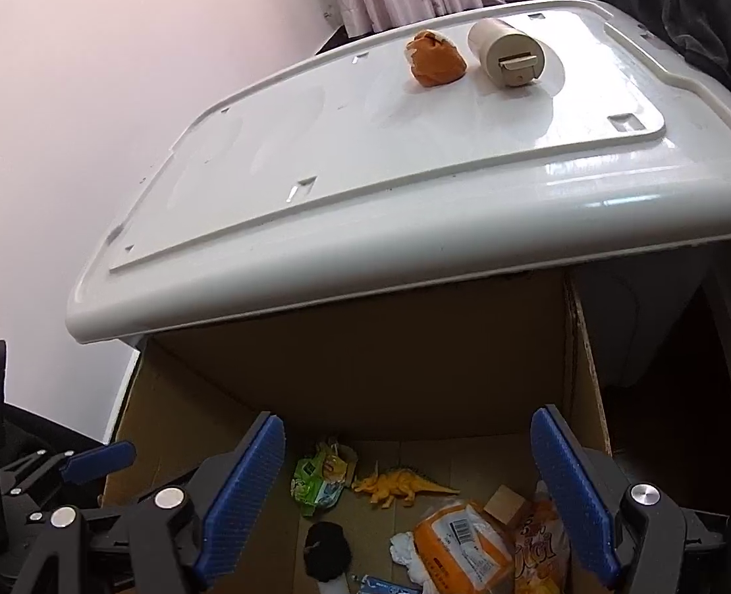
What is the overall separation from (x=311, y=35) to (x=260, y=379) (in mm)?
1764

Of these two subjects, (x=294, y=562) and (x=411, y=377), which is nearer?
(x=411, y=377)

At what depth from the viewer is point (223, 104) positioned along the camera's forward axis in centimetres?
56.8

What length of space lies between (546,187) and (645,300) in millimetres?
141

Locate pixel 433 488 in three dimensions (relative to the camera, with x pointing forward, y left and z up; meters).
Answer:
(0.426, -0.075, -0.222)

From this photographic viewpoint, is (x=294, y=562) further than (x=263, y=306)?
Yes

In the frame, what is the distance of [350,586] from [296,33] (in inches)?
71.75

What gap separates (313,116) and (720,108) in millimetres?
359

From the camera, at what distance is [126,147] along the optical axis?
744 millimetres

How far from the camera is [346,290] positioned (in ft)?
0.72

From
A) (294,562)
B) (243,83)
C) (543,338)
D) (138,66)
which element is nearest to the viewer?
(543,338)

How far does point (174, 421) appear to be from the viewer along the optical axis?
0.35m

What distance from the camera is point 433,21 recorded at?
446 mm

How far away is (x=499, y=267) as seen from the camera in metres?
0.19

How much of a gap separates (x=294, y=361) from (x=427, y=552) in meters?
0.24

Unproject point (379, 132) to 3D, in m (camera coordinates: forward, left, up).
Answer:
(0.297, -0.008, 0.128)

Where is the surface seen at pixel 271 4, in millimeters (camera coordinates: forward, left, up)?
(1270, 404, 1157)

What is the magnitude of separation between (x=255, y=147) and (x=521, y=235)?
12.12 inches

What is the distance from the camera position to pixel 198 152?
1.546 ft

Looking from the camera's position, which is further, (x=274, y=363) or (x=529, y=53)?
(x=274, y=363)

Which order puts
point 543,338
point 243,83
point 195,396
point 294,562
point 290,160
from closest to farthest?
point 543,338
point 290,160
point 195,396
point 294,562
point 243,83

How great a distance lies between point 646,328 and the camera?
27.9 centimetres

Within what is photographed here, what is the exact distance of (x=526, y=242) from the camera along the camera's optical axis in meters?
0.18
